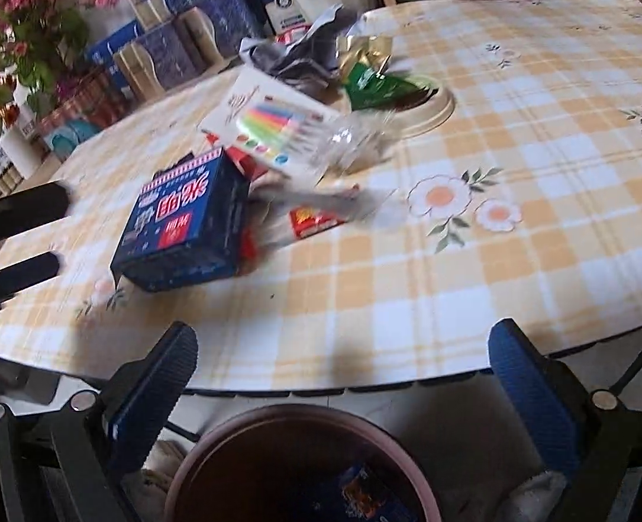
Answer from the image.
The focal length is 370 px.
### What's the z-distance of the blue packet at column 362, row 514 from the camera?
39.4 centimeters.

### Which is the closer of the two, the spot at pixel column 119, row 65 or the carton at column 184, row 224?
The carton at column 184, row 224.

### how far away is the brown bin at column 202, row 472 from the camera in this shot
31.8 centimeters.

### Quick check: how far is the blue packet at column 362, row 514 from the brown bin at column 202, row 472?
22.0 centimeters.

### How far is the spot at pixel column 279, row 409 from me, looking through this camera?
32.6 centimeters.

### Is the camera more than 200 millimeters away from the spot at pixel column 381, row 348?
No.

